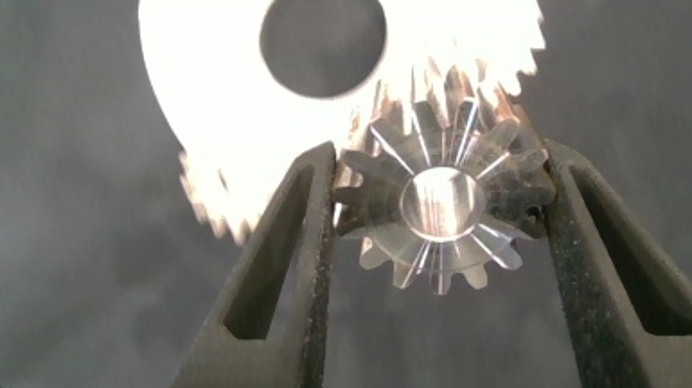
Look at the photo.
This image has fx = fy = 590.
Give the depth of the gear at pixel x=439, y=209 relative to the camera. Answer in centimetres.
Roughly 10.8 cm from the viewpoint.
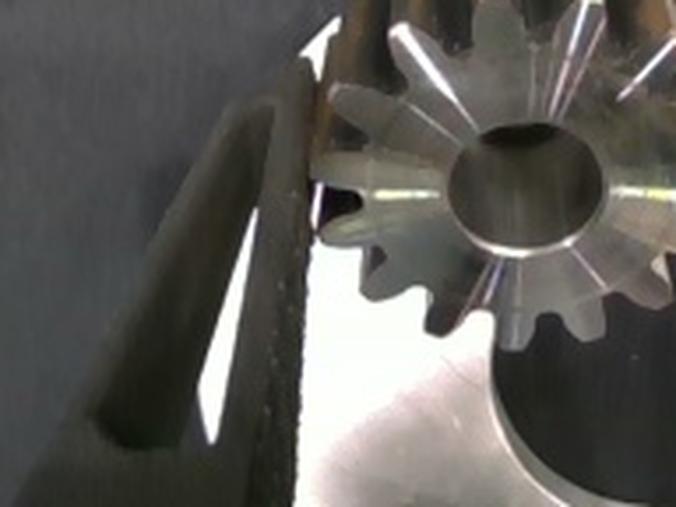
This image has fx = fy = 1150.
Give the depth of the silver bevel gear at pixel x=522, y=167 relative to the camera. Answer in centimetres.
Roughly 11.9 cm from the viewpoint.
